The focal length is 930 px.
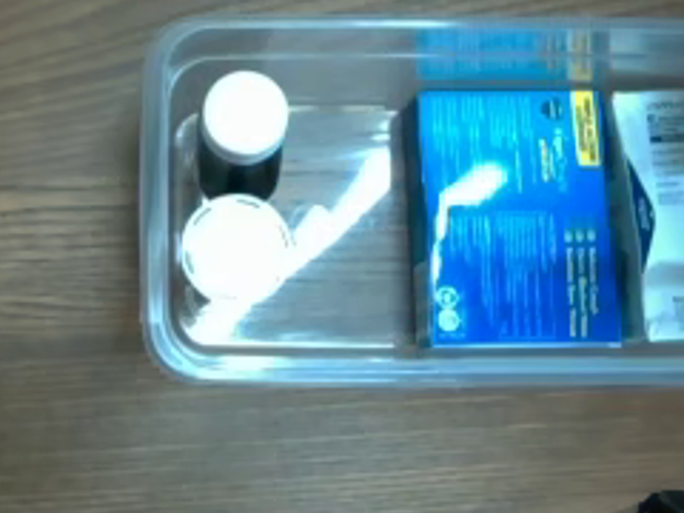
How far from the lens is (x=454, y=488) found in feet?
1.42

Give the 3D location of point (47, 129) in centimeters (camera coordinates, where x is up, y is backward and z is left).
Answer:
(5.8, -41.1, 13.6)

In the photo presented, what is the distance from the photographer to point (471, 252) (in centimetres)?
41.0

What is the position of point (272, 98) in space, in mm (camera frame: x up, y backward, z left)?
(54, -314, 24)

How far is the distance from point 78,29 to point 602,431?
30.4 centimetres

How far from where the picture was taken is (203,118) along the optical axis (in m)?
0.31

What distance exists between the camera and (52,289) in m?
0.41

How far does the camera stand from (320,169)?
43.5cm

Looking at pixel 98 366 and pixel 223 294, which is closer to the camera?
pixel 223 294

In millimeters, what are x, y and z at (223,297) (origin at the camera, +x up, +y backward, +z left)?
(-12, -280, 36)

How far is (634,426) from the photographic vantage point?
453 mm

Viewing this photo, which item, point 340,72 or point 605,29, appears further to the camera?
point 340,72

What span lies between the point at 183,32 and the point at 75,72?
0.11 meters

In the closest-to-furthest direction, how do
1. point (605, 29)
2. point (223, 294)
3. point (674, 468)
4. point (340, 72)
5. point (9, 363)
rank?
point (223, 294), point (605, 29), point (9, 363), point (340, 72), point (674, 468)

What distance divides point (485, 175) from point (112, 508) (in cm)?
21.8

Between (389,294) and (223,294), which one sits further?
(389,294)

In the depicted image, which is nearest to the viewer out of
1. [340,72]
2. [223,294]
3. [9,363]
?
[223,294]

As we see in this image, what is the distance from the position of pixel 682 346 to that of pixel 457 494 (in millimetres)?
115

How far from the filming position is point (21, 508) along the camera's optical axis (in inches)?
15.49

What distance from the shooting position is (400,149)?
443mm

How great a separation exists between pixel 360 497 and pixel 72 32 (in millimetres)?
250

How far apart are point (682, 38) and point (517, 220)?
97mm

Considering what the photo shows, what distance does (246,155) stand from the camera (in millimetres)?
313
